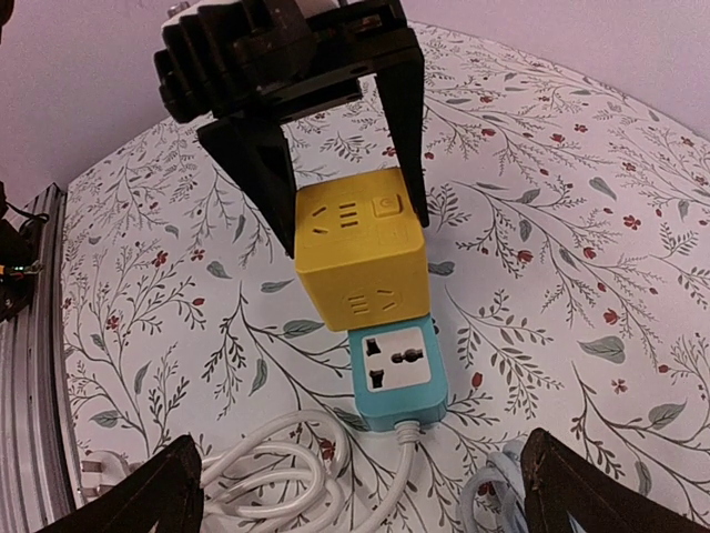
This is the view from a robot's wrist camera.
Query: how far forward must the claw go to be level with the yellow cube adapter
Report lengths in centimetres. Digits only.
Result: 9.0
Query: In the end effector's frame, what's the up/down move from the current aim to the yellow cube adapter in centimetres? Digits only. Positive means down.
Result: -2.3
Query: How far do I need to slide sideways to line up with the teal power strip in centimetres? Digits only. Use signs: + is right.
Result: 2.2
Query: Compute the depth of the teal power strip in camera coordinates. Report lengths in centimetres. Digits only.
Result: 19.0
